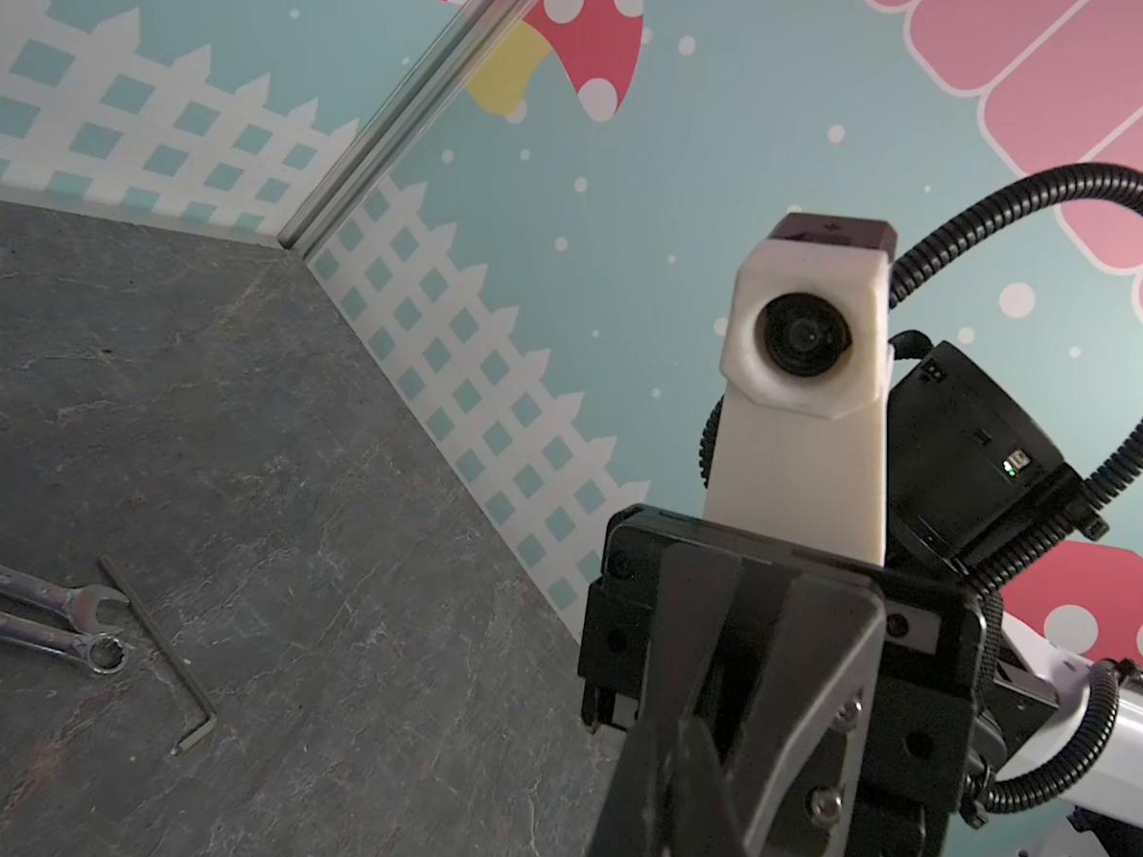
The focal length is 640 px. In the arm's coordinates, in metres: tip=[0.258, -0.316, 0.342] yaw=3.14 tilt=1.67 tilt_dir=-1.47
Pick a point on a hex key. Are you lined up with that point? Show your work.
Hex key: at (153, 632)
Where the gripper would land if it went straight down: below the picture
Error right in the picture: about -0.082 m
Error up in the picture: about 0.242 m
Picture right, in the arm's axes = (cos(yaw), sin(yaw)) = (cos(3.14), sin(3.14)) = (-1.000, 0.002)
Picture up, in the arm's axes = (-sin(yaw), cos(yaw)) = (-0.002, -1.000)
Move = error right * picture right + error up * picture up = -0.082 * (-1.000, 0.002) + 0.242 * (-0.002, -1.000) = (0.082, -0.242) m
Goal = tip + move = (0.258, -0.316) + (0.082, -0.242) = (0.340, -0.558) m
Distance to move = sqrt(0.082^2 + (-0.242)^2) = 0.256 m
Lined up (within 0.02 m)? 0.256 >= 0.02, so no
